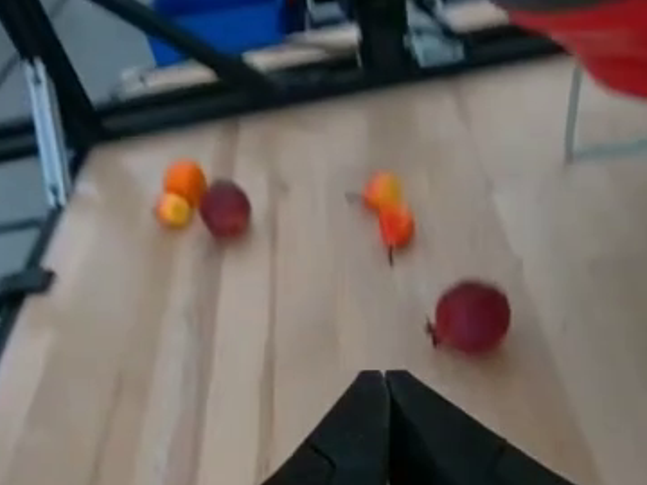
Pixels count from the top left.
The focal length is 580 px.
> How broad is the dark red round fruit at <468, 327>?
0.048 m
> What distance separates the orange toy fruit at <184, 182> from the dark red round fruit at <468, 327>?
0.320 m
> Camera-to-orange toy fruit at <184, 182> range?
0.558 m
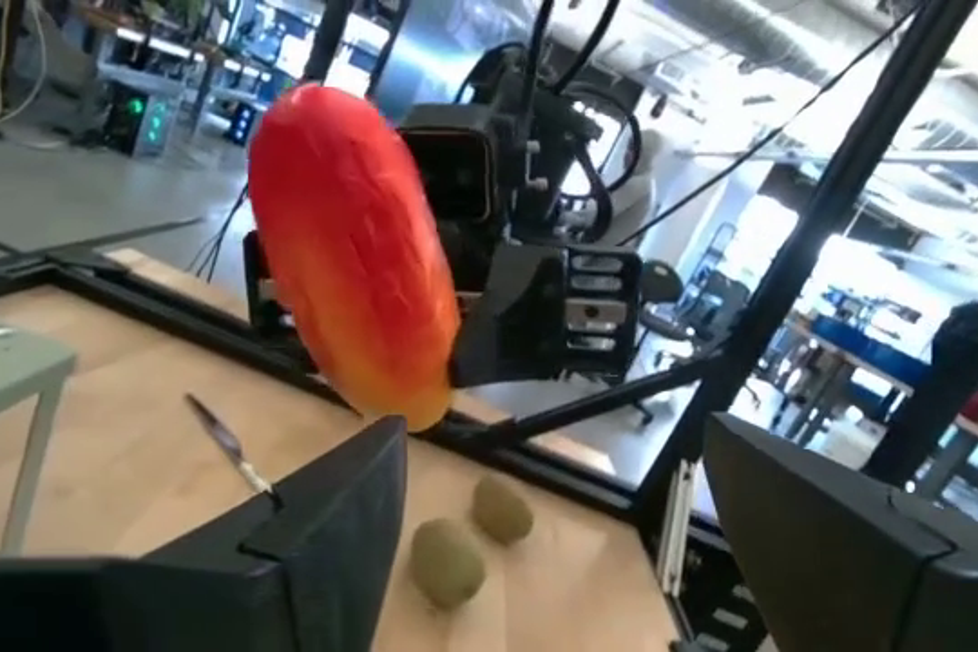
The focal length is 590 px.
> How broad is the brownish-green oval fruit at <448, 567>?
0.055 m
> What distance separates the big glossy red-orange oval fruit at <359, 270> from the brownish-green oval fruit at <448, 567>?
0.343 m
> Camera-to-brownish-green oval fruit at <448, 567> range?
0.453 m
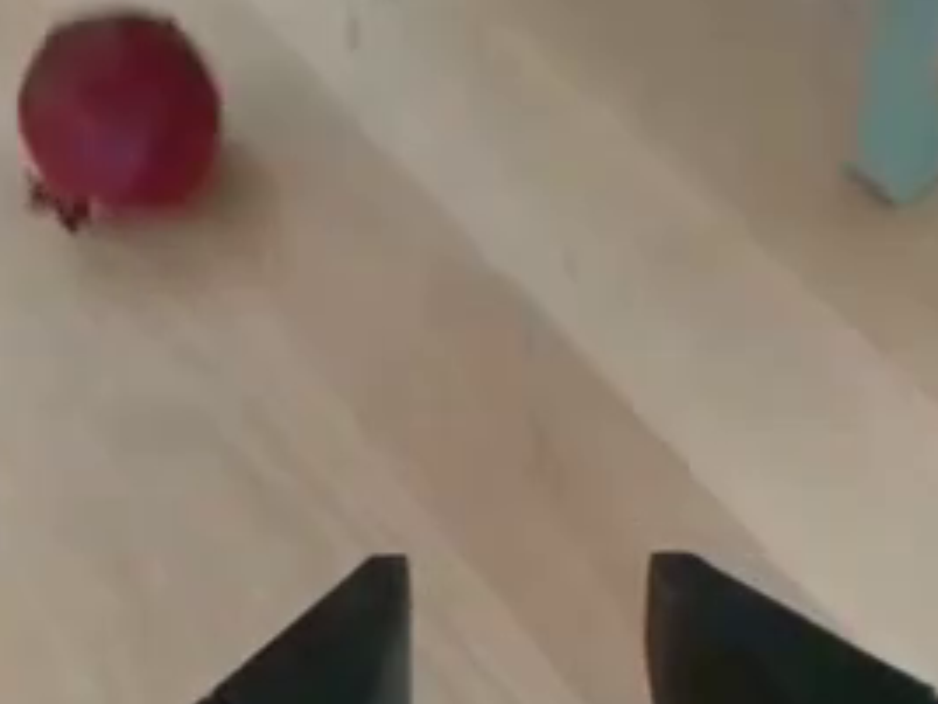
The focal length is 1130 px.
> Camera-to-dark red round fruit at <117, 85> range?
0.261 m
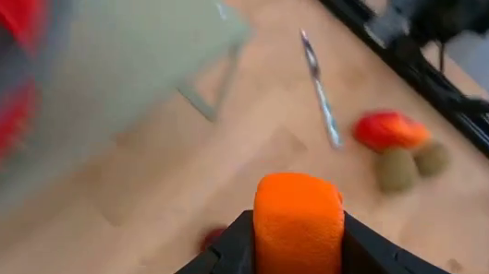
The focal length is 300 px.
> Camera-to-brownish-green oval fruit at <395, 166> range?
0.439 m
